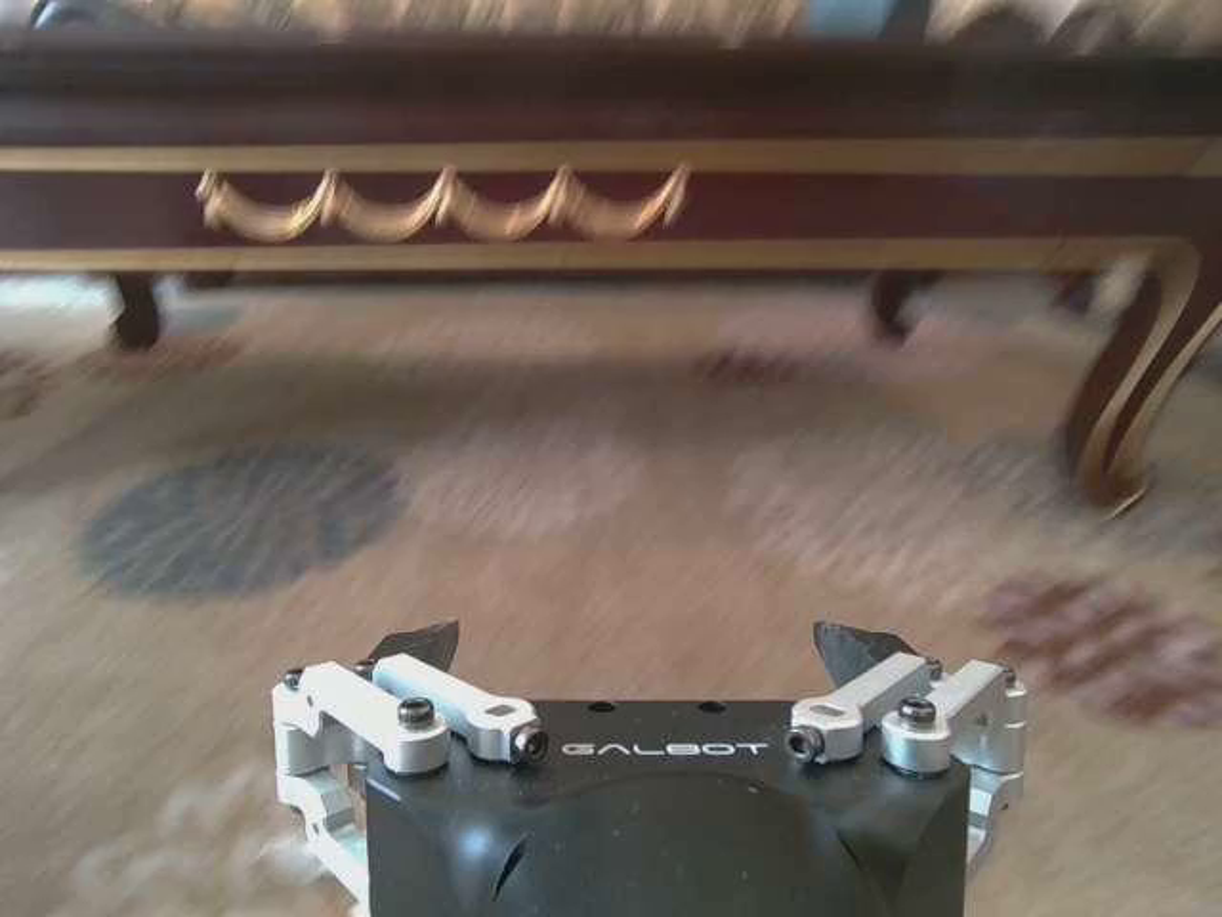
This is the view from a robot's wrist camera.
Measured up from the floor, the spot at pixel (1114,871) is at 0 centimeters.
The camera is 46 centimeters above the floor.
